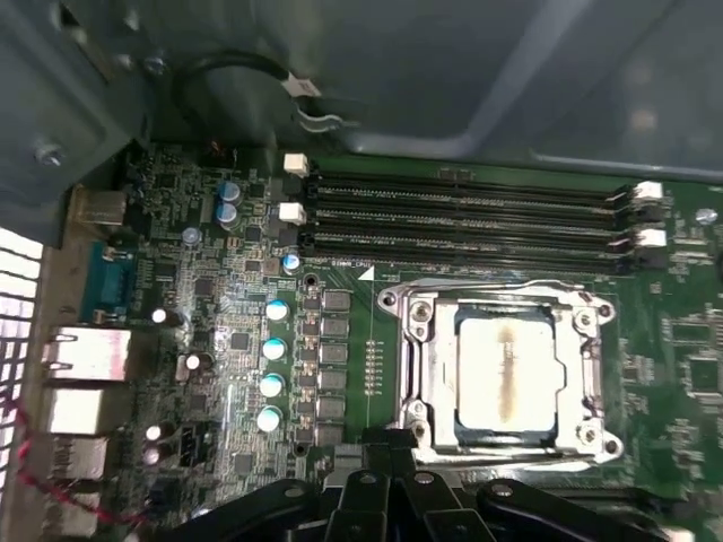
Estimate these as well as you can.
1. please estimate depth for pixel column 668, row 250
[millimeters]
203mm
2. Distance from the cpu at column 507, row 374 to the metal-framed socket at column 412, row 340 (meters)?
0.04m
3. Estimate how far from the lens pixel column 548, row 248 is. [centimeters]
20cm
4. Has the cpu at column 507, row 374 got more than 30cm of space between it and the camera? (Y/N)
N
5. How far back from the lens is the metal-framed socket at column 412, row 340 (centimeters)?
18cm
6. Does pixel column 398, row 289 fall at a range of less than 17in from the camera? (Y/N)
Y
